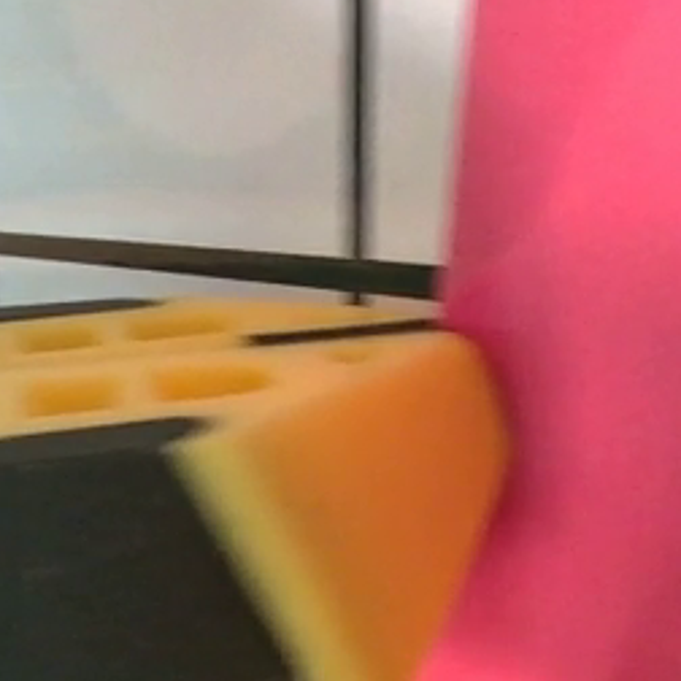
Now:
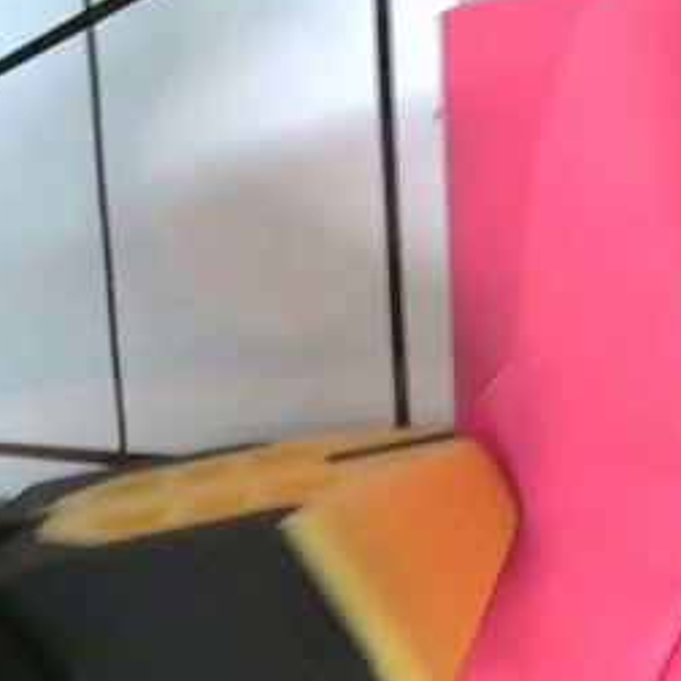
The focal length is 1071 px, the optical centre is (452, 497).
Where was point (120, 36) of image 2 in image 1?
out of view
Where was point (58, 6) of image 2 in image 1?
out of view
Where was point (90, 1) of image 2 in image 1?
out of view
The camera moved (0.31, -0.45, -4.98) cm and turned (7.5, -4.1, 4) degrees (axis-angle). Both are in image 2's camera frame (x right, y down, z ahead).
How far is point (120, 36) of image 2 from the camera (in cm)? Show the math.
In image 1: out of view, so can't triangulate
Depth ≈ 23.1 cm
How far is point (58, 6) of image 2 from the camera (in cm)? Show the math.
In image 1: out of view, so can't triangulate
Depth ≈ 25.0 cm
